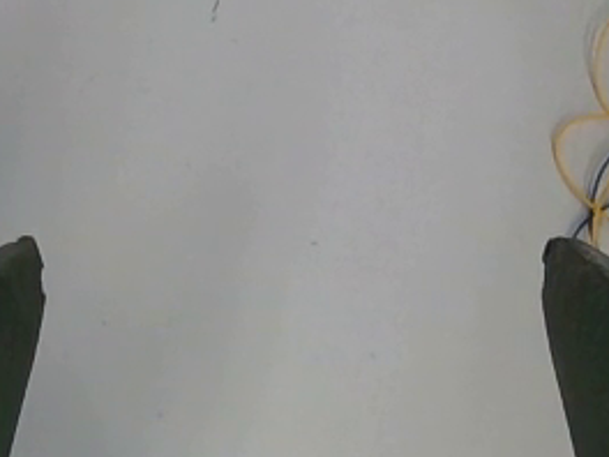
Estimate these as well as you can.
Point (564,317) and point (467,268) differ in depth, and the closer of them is point (564,317).
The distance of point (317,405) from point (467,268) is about 95 mm.
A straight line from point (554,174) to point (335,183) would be 113 mm long.
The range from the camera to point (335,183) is 418 mm.
